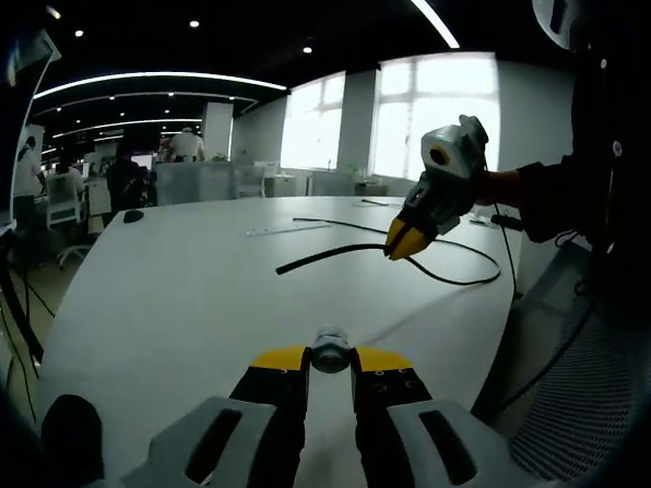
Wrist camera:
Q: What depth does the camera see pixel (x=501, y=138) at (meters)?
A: About 1.67 m
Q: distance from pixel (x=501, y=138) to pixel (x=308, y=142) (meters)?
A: About 3.35 m
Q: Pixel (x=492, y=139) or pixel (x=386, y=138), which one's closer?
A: Pixel (x=492, y=139)
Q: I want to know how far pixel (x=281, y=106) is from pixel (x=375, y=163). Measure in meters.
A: About 3.06 m
